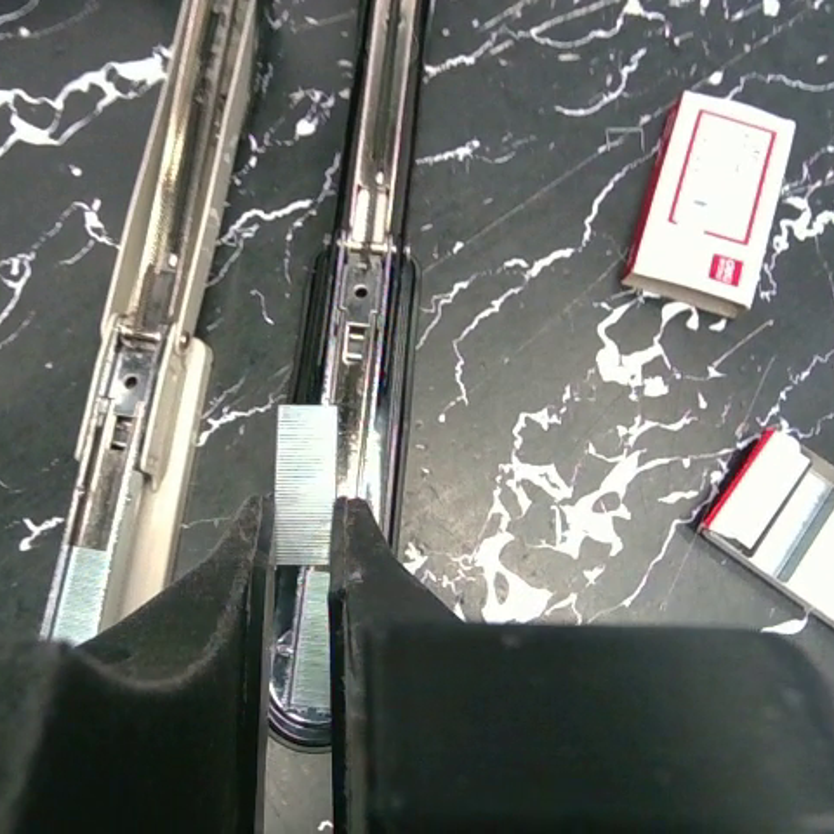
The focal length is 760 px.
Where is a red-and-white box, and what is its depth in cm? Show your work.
Location: (701, 238)
Opposite edges: (650, 186), (772, 220)
Size in the image = sqrt((772 - 650)^2 + (220 - 186)^2) = 127 px
Physical size: about 4.0 cm
Distance = focal length * physical size / size in the image = 760 * 4.0 / 127 = 23.9 cm
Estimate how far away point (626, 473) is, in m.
0.238
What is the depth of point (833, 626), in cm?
22.4
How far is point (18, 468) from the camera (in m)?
0.244
